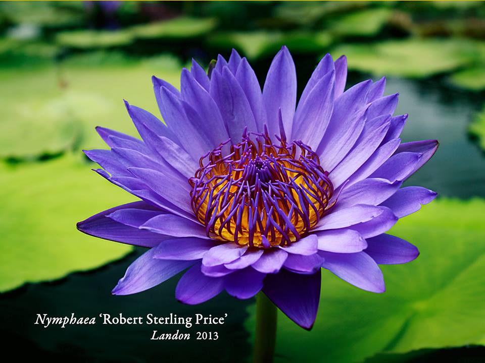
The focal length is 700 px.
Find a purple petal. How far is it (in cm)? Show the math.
Position in the image: (119, 229)
Endpoints: (79, 222), (166, 237)
Span in pixels = sqrt((166 - 79)^2 + (237 - 222)^2) = 88 px
Physical span: about 3.8 cm
Distance from the camera = focal length * physical span / span in pixels = 700 * 3.8 / 88 = 30.2 cm
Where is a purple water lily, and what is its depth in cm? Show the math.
Position in the image: (262, 185)
Endpoints: (78, 226), (431, 155)
Span in pixels = sqrt((431 - 78)^2 + (226 - 155)^2) = 360 px
Physical span: about 16.3 cm
Distance from the camera = focal length * physical span / span in pixels = 700 * 16.3 / 360 = 31.7 cm
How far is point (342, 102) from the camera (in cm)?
33.2
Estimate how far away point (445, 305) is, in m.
0.364
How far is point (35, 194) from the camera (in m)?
0.467
